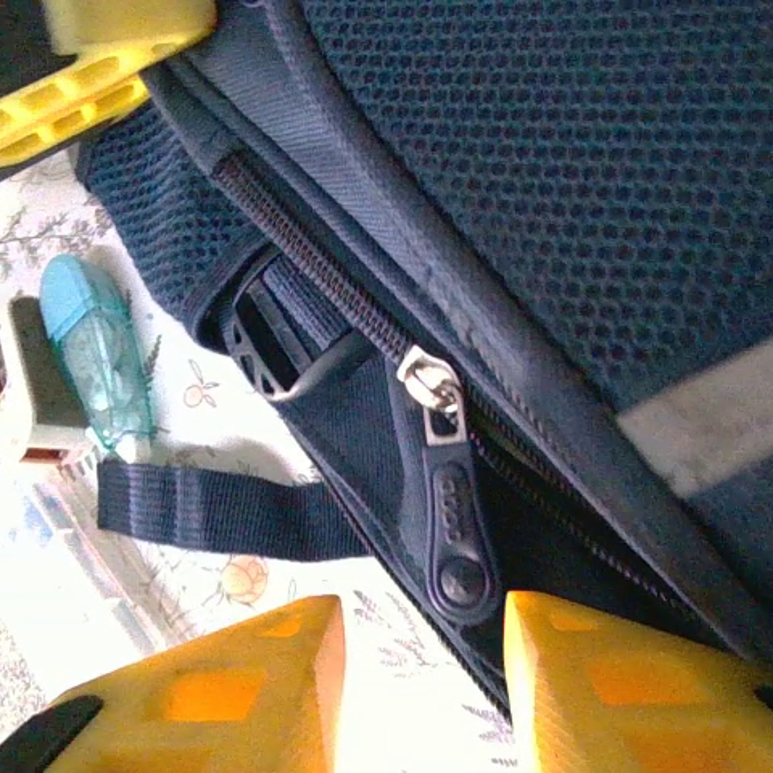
Is less or more of the black buckle found on the photo's left half than on its right half? Answer in JSON.
Answer:
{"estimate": "more"}
To look directly at the navy fabric at (192,508), should a person sharing the camera's viewpoint turn left or right? Answer in JSON.
Answer:
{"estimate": "left"}
Which direction of camera yaw, left or right, would take the navy fabric at (192,508) farther from the middle of the image? Answer in JSON.
Answer:
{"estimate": "right"}
